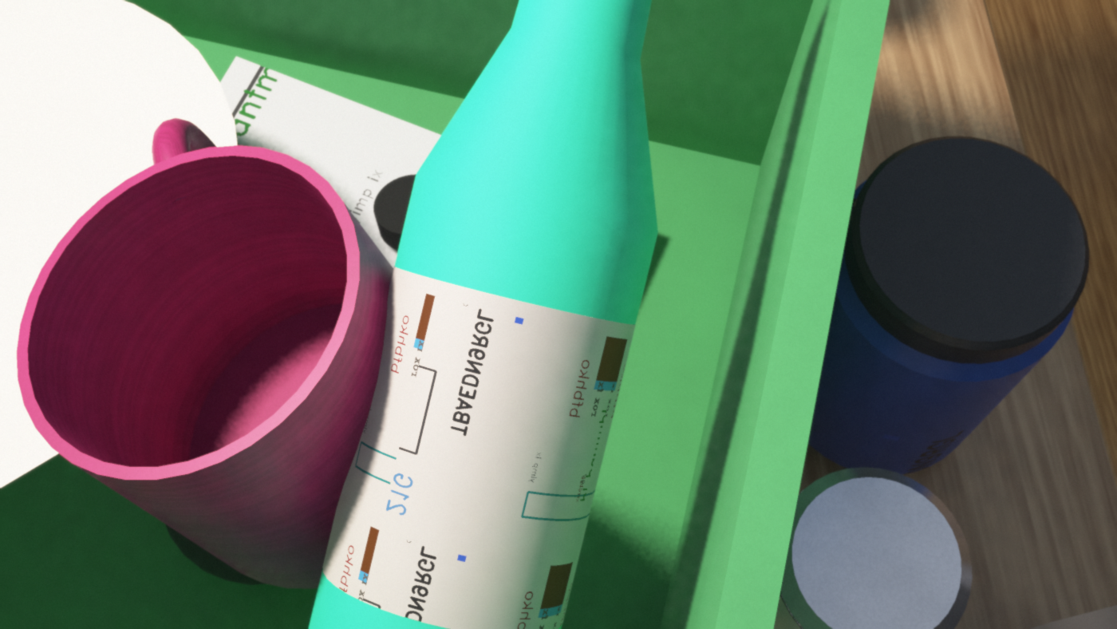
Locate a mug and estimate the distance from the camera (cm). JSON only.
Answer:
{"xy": [213, 349], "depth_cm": 40.1}

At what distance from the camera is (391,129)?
1.790 ft

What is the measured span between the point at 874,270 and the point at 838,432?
0.095 m

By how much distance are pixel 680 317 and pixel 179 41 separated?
0.690ft

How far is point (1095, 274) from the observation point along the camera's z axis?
4.264 feet

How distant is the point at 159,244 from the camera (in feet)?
1.192

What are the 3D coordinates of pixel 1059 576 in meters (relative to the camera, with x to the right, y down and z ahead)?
(0.182, 0.095, 0.503)

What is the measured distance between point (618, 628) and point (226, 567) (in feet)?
0.451

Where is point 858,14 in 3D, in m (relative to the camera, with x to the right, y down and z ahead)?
(0.072, -0.072, 0.331)

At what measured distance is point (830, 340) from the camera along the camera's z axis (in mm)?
445

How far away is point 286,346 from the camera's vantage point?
15.99 inches

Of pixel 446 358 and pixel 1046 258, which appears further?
pixel 1046 258

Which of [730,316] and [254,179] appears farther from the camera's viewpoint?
[730,316]

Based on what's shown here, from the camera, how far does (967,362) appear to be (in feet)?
1.347

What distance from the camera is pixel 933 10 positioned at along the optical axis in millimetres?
597

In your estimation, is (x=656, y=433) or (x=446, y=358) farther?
(x=656, y=433)

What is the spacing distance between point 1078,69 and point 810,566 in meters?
1.159

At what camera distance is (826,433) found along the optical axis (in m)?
0.495
